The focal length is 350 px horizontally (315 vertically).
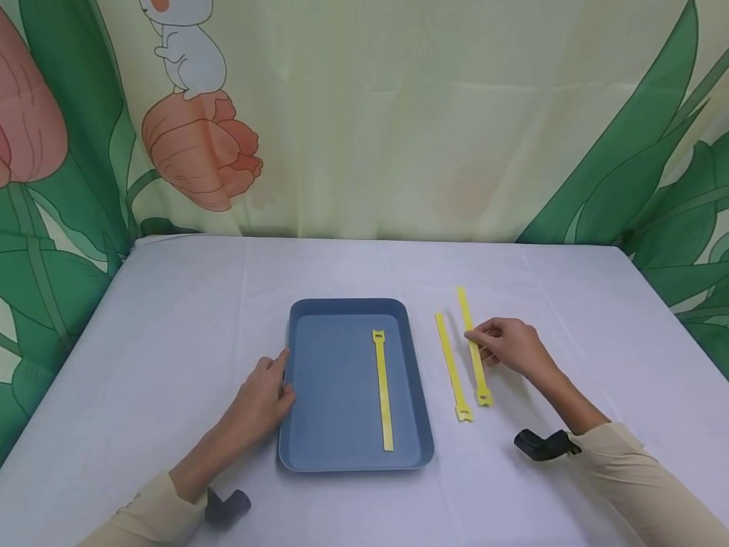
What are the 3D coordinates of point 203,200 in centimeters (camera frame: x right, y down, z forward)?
(-31.2, -15.5, 66.5)

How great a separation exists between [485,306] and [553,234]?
0.930 feet

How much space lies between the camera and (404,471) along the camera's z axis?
0.450m

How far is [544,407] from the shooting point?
52.7 centimetres

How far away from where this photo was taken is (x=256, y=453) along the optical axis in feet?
1.445

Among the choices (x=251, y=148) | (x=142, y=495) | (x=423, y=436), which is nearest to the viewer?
(x=142, y=495)

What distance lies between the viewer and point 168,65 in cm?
48.5

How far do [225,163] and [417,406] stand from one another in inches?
22.24

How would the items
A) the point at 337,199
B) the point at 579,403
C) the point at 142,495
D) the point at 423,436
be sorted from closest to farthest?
the point at 142,495 < the point at 579,403 < the point at 423,436 < the point at 337,199

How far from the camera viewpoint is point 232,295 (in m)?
0.614

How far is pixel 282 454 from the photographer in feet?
1.450

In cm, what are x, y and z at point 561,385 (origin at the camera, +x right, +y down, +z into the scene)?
(22.8, 14.4, 43.0)

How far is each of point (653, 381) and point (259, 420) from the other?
0.588m

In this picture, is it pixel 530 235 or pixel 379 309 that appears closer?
pixel 379 309

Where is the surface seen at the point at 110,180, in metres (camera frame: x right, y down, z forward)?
(-0.467, -0.188, 0.621)

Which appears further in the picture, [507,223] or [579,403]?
[507,223]

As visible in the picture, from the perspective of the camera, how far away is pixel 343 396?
49.8 cm

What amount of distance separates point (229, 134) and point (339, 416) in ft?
1.765

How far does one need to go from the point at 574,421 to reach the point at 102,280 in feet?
2.481

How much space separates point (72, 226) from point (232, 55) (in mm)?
389

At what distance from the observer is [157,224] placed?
0.731 metres

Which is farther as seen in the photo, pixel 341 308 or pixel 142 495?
pixel 341 308

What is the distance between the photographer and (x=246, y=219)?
74.4cm
